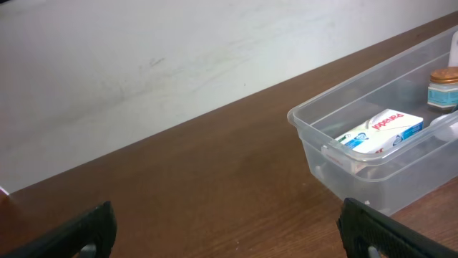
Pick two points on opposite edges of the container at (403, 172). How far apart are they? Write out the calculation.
Actual size ≈ 16.3 cm
Edge pixels: (369, 69), (431, 191)
Apparent size = √((431 - 369)² + (191 - 69)²) = 137 px
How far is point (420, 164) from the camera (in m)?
0.223
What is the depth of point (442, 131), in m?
0.208
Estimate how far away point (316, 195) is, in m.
0.294
